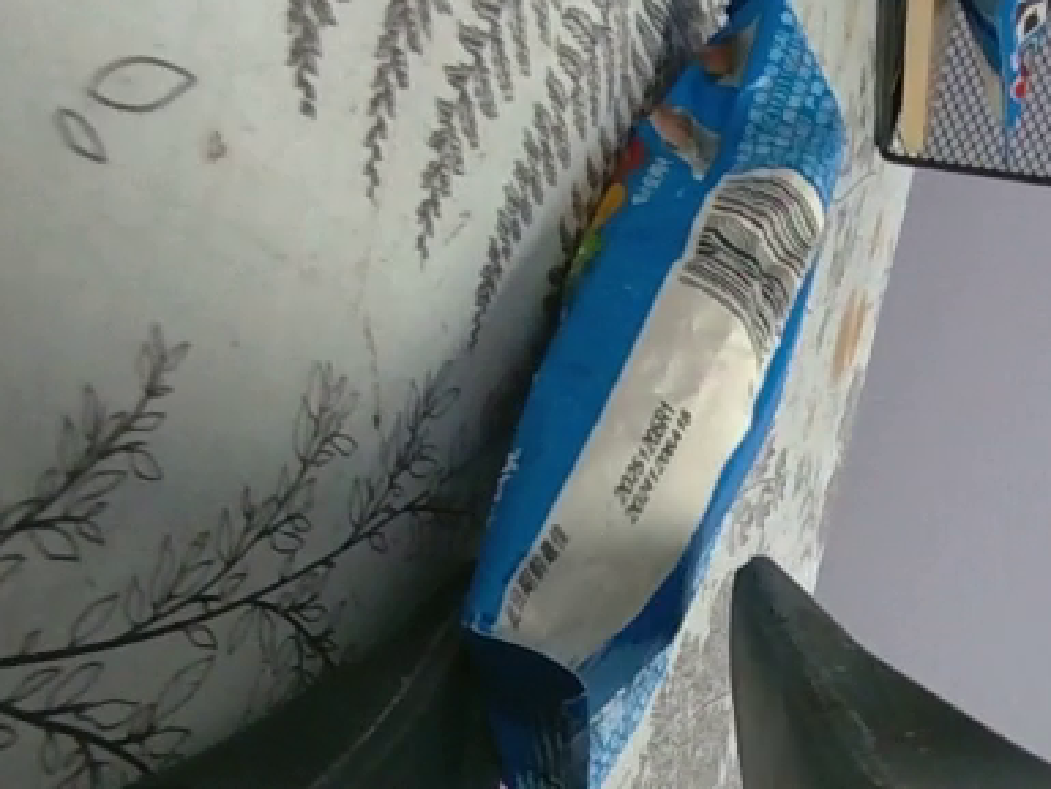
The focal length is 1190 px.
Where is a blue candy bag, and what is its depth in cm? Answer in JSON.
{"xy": [656, 386], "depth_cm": 13.2}
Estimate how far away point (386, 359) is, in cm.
11.4
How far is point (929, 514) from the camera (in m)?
0.614
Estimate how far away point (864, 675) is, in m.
0.101
